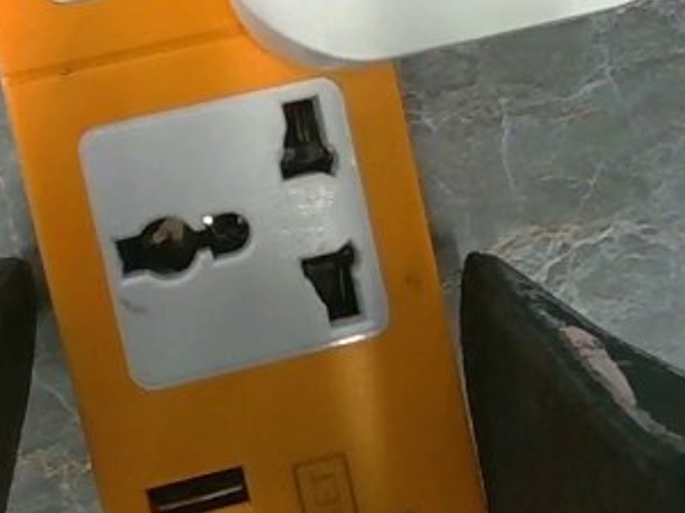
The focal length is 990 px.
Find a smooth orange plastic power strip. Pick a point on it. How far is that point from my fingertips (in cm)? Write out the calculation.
Where the fingertips would meet: pixel (245, 286), depth ≈ 14.9 cm
Smooth orange plastic power strip: pixel (339, 422), depth ≈ 12.4 cm
Forward = object depth - fingertip depth = 12.4 - 14.9 = -2.5 cm
Right of the fingertips ≈ 1.2 cm
Down from the fingertips ≈ 1.4 cm
Distance = √(forward² + right² + down²) = √((-2.5)² + 1.2² + 1.4²) = 3.1 cm
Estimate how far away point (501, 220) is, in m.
0.16
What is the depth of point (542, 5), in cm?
11.1
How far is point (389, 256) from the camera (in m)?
0.12
